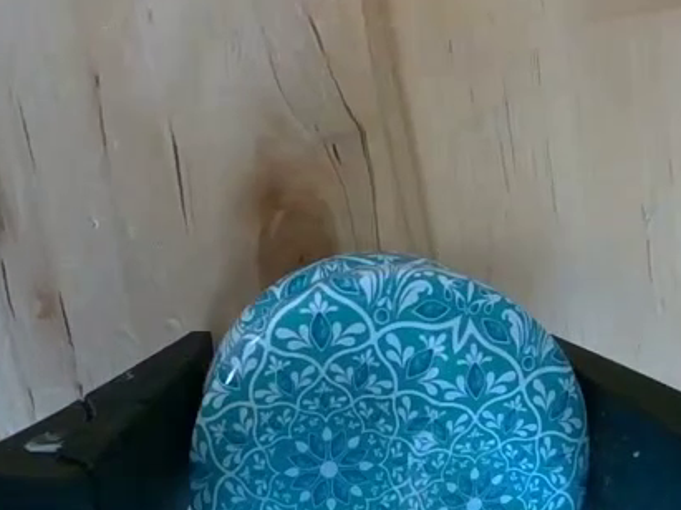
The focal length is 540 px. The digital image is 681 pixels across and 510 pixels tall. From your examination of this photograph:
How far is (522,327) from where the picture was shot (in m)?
0.076

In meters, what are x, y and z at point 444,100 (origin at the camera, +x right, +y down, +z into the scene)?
(0.020, -0.030, 0.107)

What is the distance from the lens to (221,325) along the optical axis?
102 millimetres

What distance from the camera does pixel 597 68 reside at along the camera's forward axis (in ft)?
0.372

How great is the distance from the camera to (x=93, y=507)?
60 mm

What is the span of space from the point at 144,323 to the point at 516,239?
0.251 feet

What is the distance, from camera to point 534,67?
110mm

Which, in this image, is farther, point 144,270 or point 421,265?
point 144,270

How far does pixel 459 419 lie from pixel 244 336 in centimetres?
3.2

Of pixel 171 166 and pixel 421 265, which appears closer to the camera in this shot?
pixel 421 265

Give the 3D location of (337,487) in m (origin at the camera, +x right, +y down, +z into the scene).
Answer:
(-0.001, 0.033, 0.074)

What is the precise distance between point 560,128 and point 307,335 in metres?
0.074

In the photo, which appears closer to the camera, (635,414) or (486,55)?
(635,414)

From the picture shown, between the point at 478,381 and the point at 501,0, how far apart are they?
3.01 inches

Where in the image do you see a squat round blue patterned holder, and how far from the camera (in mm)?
(390, 408), 73 mm

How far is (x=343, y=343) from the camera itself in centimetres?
7.3

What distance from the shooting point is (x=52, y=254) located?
95 mm

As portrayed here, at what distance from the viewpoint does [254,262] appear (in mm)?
102
